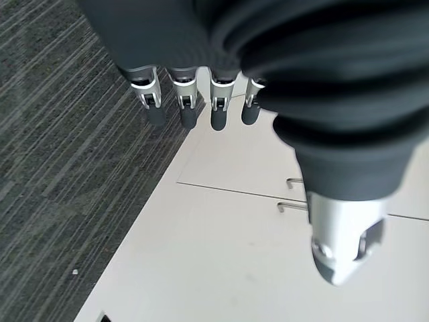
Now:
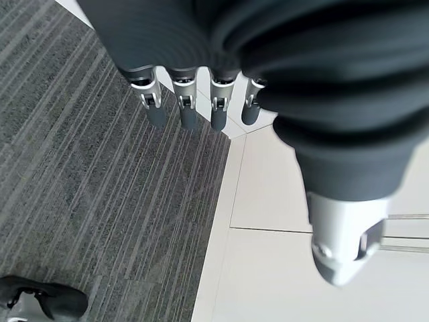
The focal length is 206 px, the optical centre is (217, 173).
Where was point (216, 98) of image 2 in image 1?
on the gripper
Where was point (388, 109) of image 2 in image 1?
on the gripper
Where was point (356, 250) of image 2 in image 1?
on the gripper
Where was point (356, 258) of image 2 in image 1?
on the gripper
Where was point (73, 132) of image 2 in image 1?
[24, 18]
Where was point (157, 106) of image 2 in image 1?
on the gripper
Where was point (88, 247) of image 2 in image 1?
[6, 146]
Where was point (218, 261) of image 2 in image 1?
[155, 212]
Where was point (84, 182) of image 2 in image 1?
[21, 77]
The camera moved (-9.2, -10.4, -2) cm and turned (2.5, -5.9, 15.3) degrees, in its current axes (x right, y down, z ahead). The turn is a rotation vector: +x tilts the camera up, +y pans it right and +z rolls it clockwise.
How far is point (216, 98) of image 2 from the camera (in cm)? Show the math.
In image 1: it moves with the camera, so can't triangulate
Depth ≈ 14.4 cm
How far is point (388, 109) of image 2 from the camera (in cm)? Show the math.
In image 1: it moves with the camera, so can't triangulate
Depth ≈ 4.3 cm
